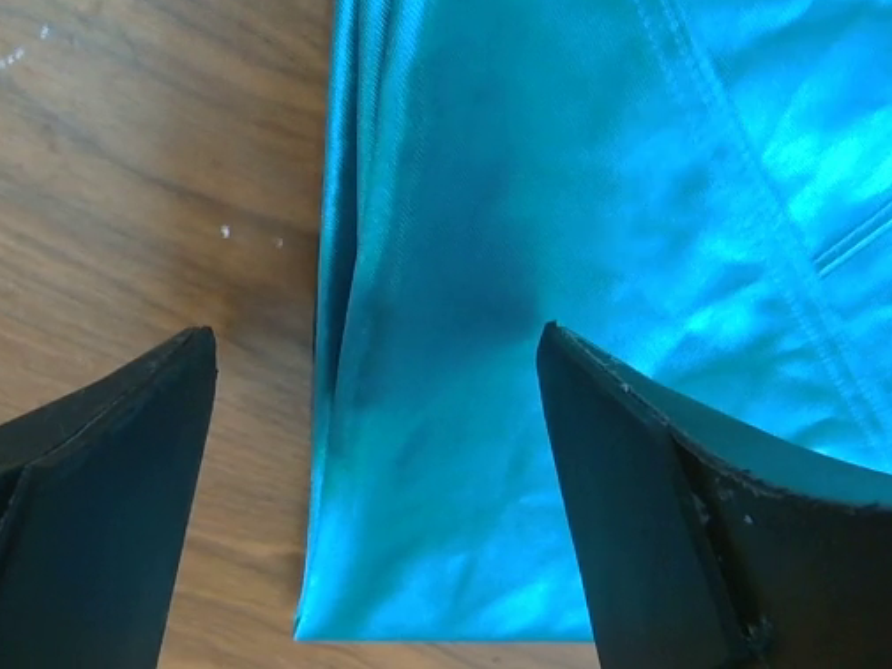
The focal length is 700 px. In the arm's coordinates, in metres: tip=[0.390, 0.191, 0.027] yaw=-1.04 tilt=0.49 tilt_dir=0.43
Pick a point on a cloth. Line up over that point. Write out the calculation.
Cloth: at (633, 117)
Where the gripper would land: (373, 326)
Gap right in the image ≈ 0.054 m
Gap up in the image ≈ 0.046 m
Image right, in the arm's axes = (cos(yaw), sin(yaw)) = (cos(-1.04), sin(-1.04)) = (0.506, -0.862)
Image up, in the arm's axes = (-sin(yaw), cos(yaw)) = (0.862, 0.506)
Move = gap right * image right + gap up * image up = 0.054 * (0.506, -0.862) + 0.046 * (0.862, 0.506) = (0.067, -0.023) m
Goal = tip + move = (0.390, 0.191) + (0.067, -0.023) = (0.457, 0.168) m
Distance to move = sqrt(0.067^2 + (-0.023)^2) = 0.071 m
Lined up before the move (within 0.02 m)? 0.071 >= 0.02, so no
